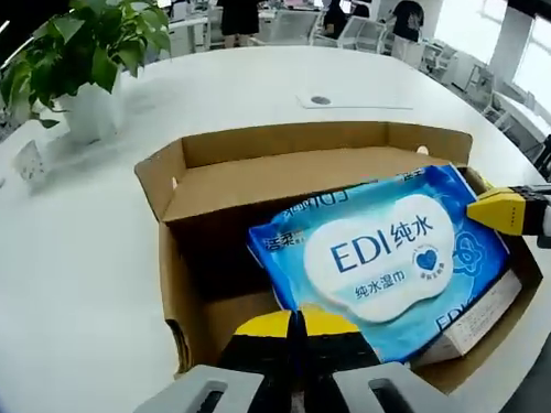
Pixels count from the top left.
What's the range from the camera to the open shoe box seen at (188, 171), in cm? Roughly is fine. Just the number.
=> 26
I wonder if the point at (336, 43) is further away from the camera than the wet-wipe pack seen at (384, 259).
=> yes
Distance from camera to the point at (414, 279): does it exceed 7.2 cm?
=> yes
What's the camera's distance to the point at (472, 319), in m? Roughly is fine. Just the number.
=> 0.11
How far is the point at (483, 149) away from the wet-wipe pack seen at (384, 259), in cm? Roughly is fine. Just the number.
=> 53
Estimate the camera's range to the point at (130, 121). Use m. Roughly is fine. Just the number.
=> 0.40
